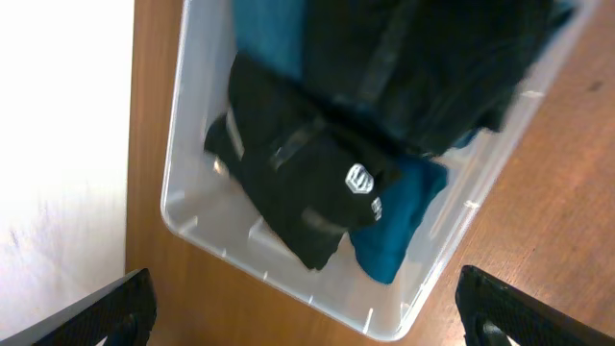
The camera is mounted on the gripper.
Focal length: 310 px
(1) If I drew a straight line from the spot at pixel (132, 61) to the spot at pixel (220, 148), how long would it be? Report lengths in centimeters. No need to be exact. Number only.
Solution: 27
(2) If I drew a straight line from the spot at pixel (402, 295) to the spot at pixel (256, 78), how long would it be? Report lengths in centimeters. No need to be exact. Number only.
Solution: 24
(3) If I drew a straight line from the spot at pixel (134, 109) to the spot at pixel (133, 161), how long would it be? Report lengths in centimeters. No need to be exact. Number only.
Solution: 9
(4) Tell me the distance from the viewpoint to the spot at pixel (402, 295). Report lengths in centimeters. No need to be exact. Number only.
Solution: 29
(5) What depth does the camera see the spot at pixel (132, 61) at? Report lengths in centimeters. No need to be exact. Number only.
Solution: 47
